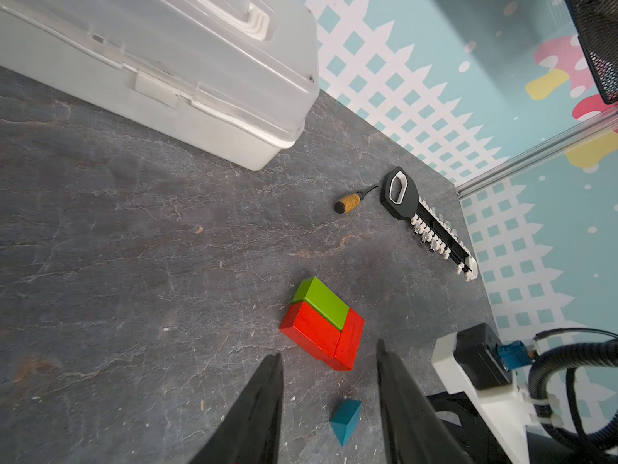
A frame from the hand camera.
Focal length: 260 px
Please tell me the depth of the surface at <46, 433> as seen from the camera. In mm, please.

175 mm

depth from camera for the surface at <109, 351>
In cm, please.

20.4 cm

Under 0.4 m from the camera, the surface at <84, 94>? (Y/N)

Y

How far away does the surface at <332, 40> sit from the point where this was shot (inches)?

18.1 in

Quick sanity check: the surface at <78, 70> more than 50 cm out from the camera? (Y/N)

N

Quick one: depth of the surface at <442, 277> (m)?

0.538 m

